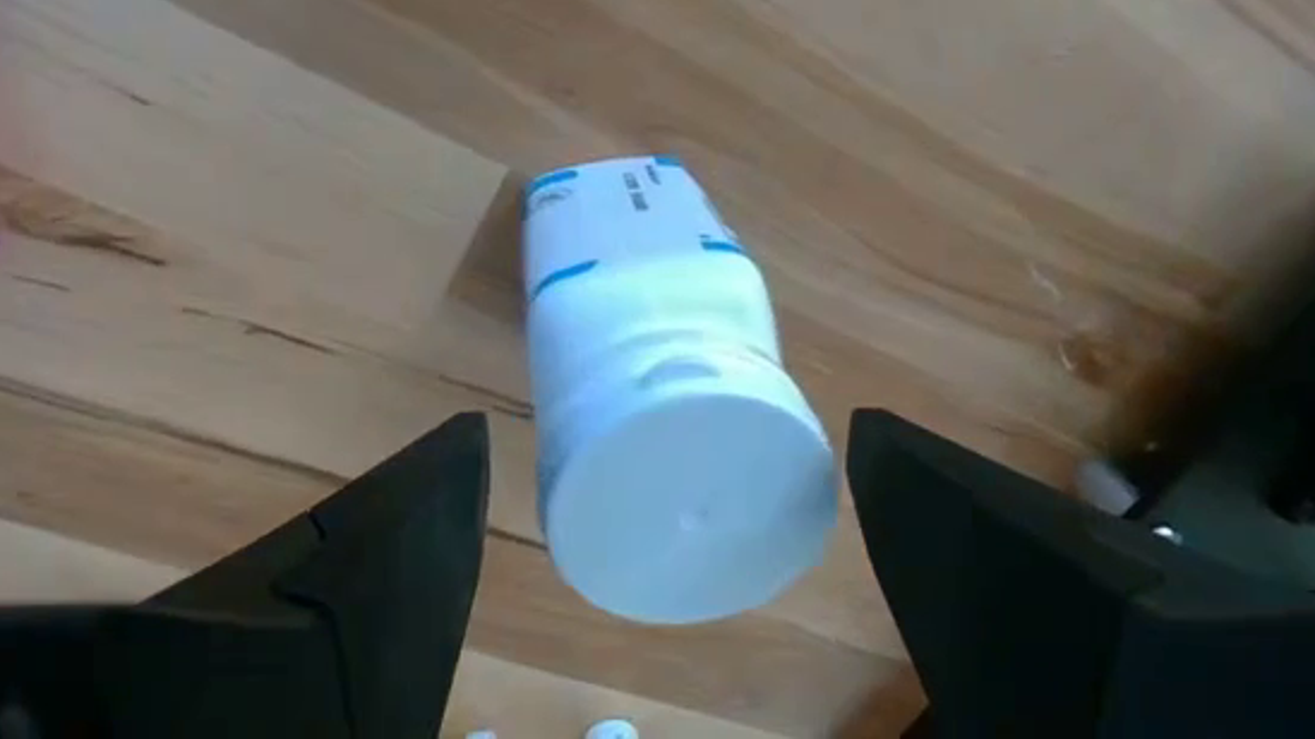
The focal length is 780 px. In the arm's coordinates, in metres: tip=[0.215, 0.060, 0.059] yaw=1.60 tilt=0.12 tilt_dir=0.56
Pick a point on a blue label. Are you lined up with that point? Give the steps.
Blue label: pixel (567, 272)
Where the gripper would land: (685, 441)
Error right in the image ≈ -0.015 m
Error up in the image ≈ 0.017 m
Image right, in the arm's axes = (cos(yaw), sin(yaw)) = (cos(1.60), sin(1.60)) = (-0.029, 1.000)
Image up, in the arm's axes = (-sin(yaw), cos(yaw)) = (-1.000, -0.029)
Move = error right × image right + error up × image up = -0.015 × (-0.029, 1.000) + 0.017 × (-1.000, -0.029) = (-0.017, -0.015) m
New position = tip + move = (0.215, 0.060) + (-0.017, -0.015) = (0.198, 0.045) m
Length of the move = √((-0.017)² + (-0.015)²) = 0.023 m
Lined up (within 0.02 m)? 0.023 ≥ 0.02, so no
